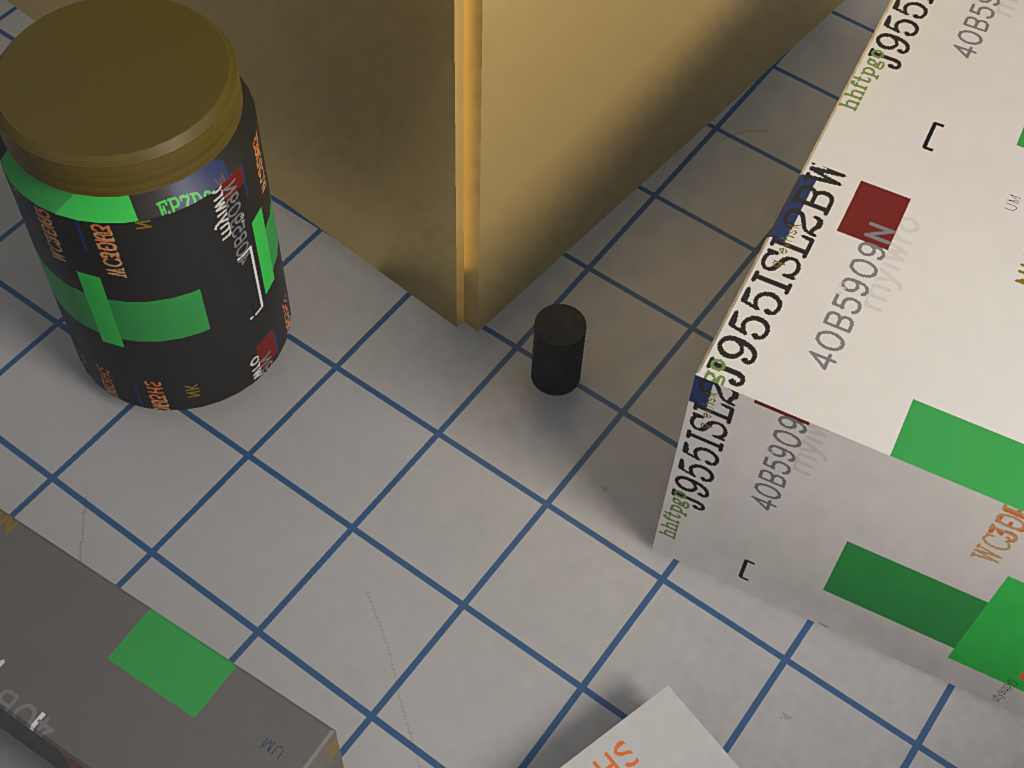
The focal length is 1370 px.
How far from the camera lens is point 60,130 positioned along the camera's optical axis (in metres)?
0.35

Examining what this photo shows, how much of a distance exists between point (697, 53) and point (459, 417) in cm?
15.1

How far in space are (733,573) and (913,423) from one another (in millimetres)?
92

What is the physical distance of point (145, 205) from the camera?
357 millimetres

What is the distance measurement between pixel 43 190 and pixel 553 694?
19.6 centimetres

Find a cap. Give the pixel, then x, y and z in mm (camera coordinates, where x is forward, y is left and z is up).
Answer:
(558, 349), at (424, -14, 11)

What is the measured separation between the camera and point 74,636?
0.36 m

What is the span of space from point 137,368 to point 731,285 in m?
0.20

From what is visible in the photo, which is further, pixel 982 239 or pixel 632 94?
pixel 632 94

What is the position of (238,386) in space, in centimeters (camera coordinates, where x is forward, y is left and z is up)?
(43.3, 8.7, -0.1)

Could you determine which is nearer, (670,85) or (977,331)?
(977,331)

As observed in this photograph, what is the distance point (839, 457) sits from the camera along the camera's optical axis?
1.101 feet

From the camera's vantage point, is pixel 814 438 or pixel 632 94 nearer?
pixel 814 438

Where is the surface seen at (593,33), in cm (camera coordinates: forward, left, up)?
(40.1, -2.4, 10.3)

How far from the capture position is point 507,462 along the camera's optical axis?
43.1 cm

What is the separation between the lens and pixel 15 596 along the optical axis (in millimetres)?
363

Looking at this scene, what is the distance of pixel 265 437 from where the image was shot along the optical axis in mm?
434

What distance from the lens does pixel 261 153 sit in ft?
1.27
